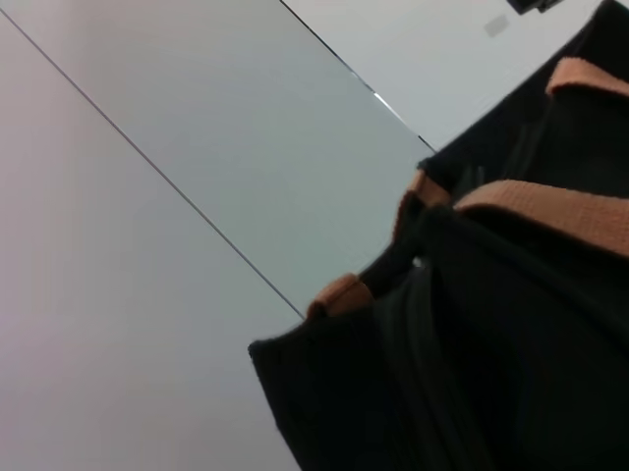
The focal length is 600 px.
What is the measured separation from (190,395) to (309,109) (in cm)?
42.0

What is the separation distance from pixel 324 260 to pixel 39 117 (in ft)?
1.114

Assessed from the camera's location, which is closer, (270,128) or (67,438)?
(67,438)

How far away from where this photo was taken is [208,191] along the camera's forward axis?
670 millimetres

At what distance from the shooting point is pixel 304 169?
0.747 meters

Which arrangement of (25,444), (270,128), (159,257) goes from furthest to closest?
(270,128)
(159,257)
(25,444)

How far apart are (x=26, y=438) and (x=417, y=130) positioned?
2.087ft

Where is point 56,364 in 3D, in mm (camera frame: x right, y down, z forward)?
(-214, 108, 515)

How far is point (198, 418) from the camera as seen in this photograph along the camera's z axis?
1.789 feet

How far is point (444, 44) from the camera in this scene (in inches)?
32.77

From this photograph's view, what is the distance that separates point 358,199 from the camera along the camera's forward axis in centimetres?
76.1

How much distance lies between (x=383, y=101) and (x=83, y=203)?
1.537 ft

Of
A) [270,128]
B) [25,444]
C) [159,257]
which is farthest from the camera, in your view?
[270,128]

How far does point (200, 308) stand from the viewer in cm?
59.8

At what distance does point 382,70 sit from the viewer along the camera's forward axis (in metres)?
0.867

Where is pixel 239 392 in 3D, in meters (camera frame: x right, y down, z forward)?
(-0.065, 0.148, 0.574)

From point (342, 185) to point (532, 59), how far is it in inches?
12.20

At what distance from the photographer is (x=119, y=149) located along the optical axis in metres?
0.646

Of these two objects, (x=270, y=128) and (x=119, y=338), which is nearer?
(x=119, y=338)

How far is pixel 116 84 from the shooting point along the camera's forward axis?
686mm

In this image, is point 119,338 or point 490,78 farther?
point 490,78

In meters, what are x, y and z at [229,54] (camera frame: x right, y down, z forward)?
(-0.102, -0.241, 0.788)

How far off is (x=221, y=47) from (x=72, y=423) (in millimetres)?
503
